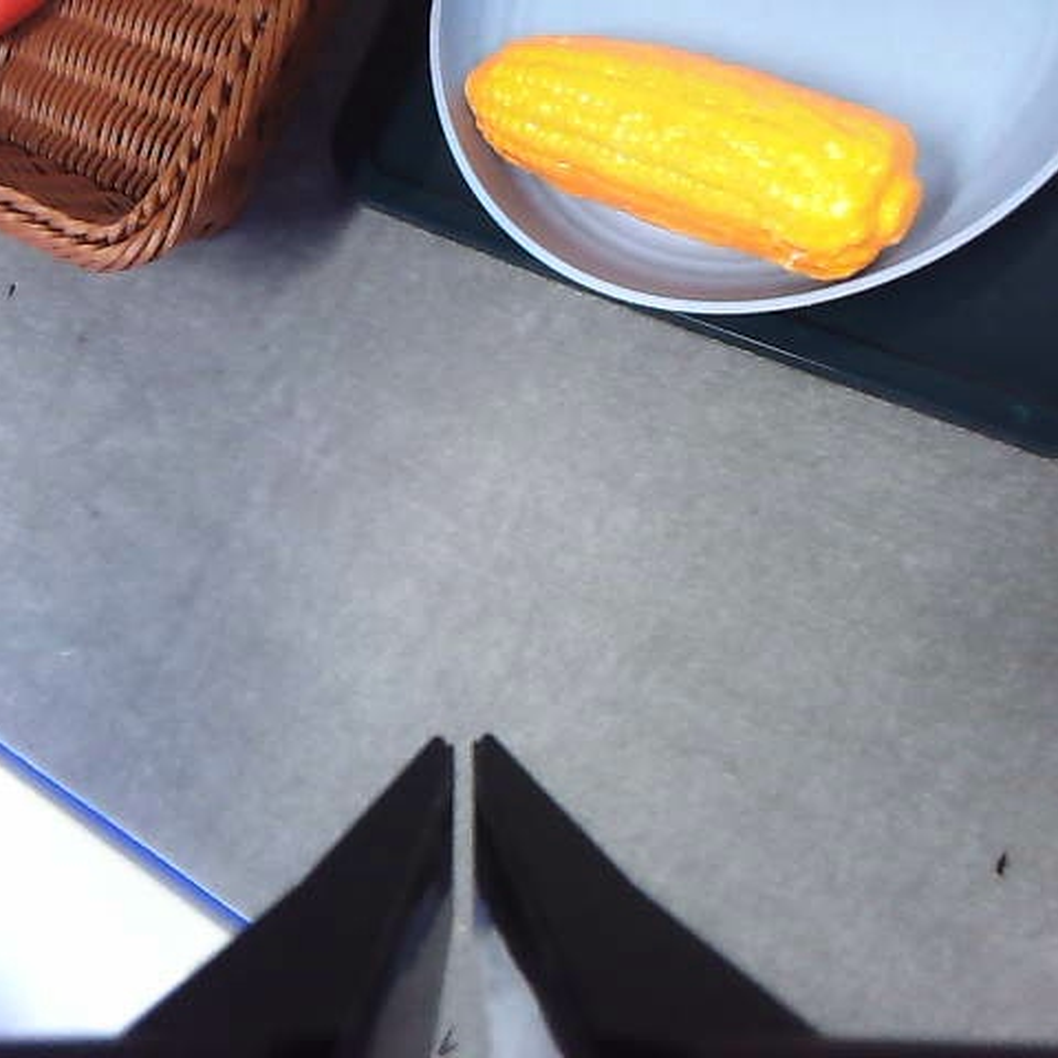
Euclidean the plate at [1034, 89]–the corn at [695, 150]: 0.095 meters
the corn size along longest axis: 0.134 meters
